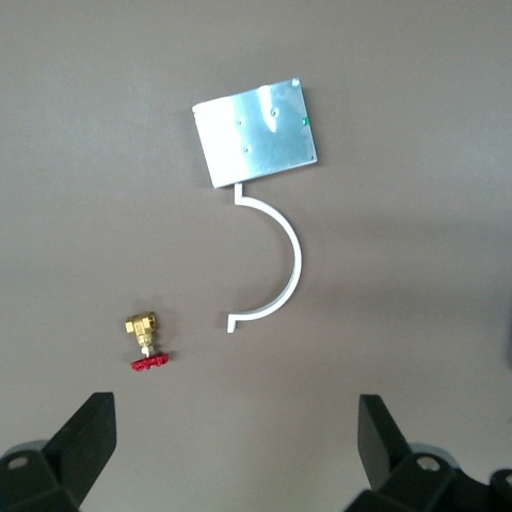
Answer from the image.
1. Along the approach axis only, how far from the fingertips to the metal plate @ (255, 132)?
around 34.7 centimeters
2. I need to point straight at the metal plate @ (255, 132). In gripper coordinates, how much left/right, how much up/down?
right by 0.1 centimeters, up by 18.5 centimeters
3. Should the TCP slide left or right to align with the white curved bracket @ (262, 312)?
right
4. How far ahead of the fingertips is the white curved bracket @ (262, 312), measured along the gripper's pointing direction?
around 38.5 centimeters
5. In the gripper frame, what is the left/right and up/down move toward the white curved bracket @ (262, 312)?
right by 1.0 centimeters, down by 4.0 centimeters
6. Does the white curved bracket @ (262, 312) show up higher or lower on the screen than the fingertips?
higher
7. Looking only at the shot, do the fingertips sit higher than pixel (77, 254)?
no
